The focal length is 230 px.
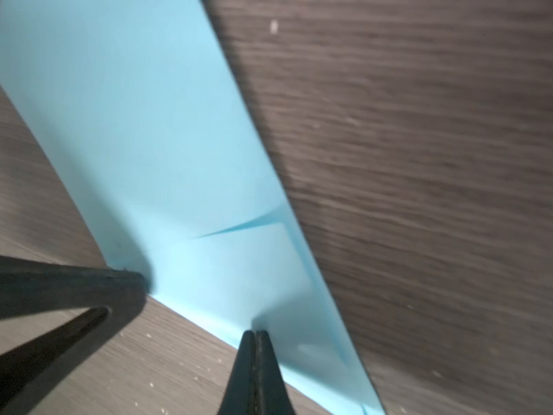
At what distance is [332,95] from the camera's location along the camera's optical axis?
0.215 feet

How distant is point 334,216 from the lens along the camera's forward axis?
7.4 centimetres

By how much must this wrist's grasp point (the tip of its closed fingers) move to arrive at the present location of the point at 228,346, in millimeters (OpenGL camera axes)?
(-14, -6, -7)

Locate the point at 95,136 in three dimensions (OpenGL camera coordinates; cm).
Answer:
(-7.0, 2.6, -8.5)

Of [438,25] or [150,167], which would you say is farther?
[150,167]

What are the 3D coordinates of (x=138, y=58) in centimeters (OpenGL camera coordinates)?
(-4.4, 4.5, -7.2)

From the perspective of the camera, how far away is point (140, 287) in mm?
101

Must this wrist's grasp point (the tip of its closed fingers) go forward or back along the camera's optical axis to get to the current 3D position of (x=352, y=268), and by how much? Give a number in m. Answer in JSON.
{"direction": "back", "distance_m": 0.017}

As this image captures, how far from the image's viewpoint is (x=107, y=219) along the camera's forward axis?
0.324 feet

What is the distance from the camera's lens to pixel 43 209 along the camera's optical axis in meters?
0.113

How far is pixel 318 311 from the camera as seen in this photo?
84 millimetres

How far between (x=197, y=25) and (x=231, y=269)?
0.076m

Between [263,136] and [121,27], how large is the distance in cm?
5.5

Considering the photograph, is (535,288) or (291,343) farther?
(291,343)

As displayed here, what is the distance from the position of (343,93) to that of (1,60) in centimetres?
13.9

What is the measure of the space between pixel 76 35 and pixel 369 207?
4.33 inches

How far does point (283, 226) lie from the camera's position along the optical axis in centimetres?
7.9

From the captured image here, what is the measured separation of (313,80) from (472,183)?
4.9 cm

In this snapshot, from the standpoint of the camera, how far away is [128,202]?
0.091m

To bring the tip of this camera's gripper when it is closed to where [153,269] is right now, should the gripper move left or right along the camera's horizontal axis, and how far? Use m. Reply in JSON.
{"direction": "left", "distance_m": 0.048}

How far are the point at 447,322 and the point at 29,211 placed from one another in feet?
0.631

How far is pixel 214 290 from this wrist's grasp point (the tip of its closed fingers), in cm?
2.7

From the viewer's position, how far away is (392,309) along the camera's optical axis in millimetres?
76

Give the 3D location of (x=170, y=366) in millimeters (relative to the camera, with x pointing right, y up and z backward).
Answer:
(-55, -77, -116)

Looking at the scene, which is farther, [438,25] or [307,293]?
[307,293]
